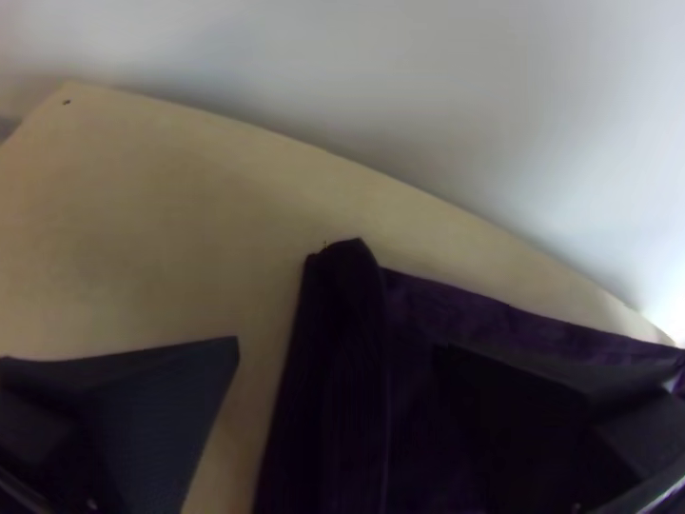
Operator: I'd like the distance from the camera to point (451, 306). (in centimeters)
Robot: 18.2 centimeters
